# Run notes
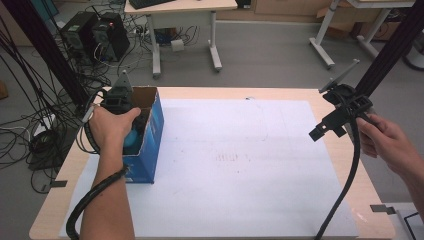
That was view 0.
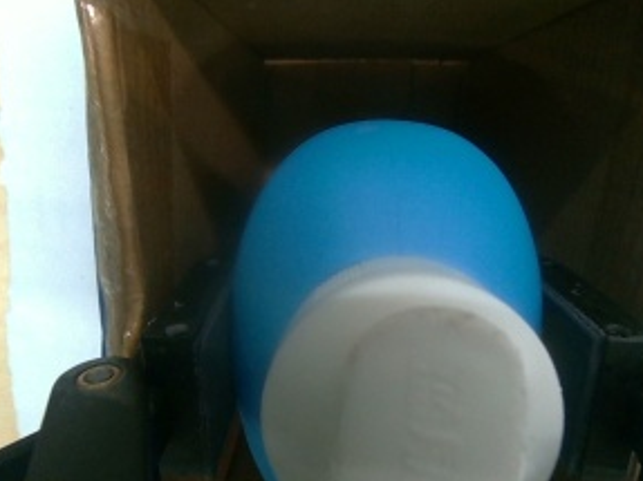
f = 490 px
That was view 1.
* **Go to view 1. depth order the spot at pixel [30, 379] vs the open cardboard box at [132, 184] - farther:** The spot at pixel [30, 379].
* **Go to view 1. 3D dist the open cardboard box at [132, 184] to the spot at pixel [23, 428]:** 28.2 cm.
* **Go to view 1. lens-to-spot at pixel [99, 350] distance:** 26.5 cm.
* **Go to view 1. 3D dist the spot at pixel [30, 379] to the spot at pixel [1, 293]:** 5.1 cm.
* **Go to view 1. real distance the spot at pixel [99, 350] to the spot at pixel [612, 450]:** 25.4 cm.
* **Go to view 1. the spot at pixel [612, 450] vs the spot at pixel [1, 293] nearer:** The spot at pixel [612, 450].
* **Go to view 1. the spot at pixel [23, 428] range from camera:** 27.4 cm.
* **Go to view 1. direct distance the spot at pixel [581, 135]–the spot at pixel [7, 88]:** 26.0 cm.
